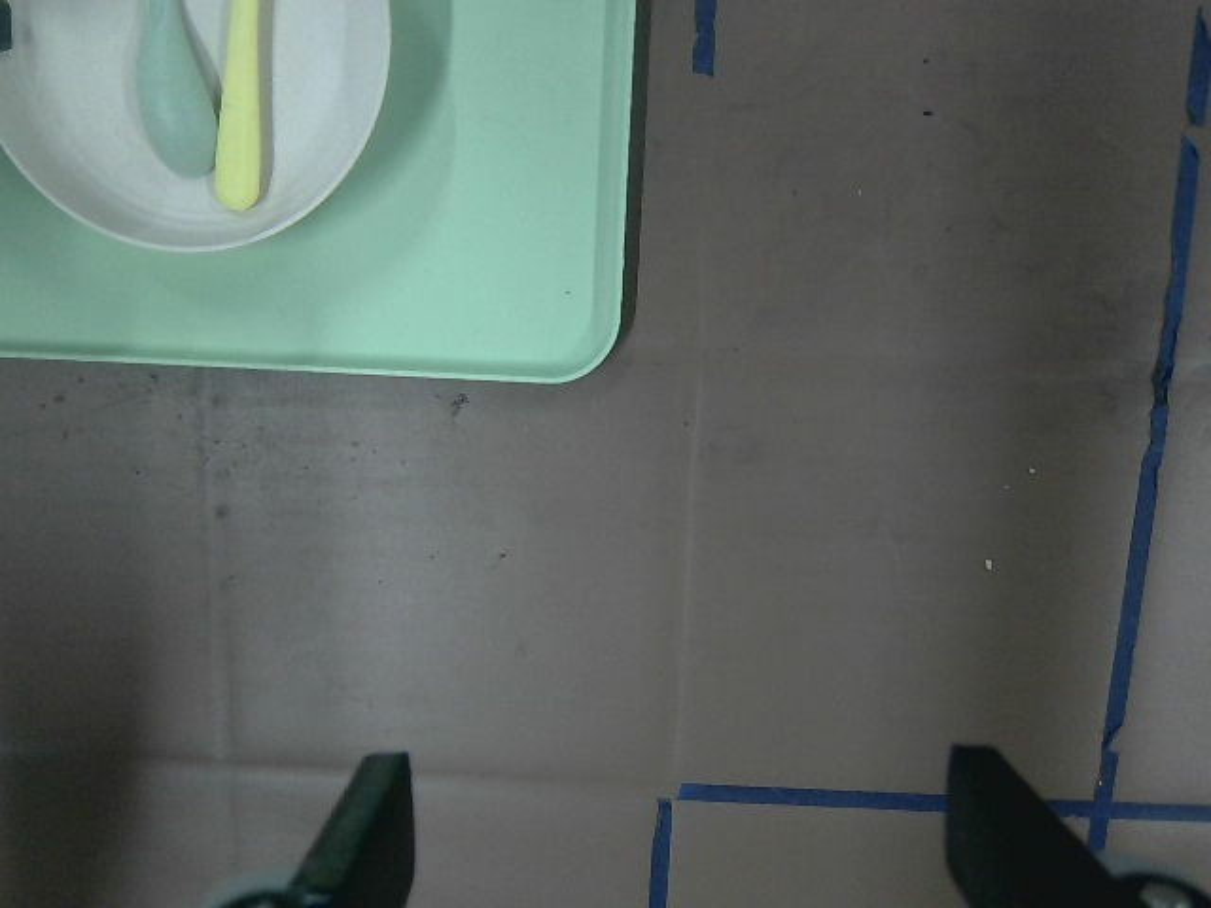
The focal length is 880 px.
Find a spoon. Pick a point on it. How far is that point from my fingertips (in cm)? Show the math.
Where the fingertips would meet: at (674, 773), depth: about 16.0 cm
Spoon: at (175, 95), depth: about 41.6 cm
Ahead = object depth - fingertip depth = 41.6 - 16.0 = 25.6 cm
Right of the fingertips: about -21.8 cm
Down from the fingertips: about -23.0 cm
Total distance = sqrt(ahead^2 + right^2 + down^2) = sqrt(25.6^2 + (-21.8)^2 + (-23.0)^2) = 40.7 cm
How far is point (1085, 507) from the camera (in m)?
0.445
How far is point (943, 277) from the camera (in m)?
0.427
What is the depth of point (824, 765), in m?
0.472
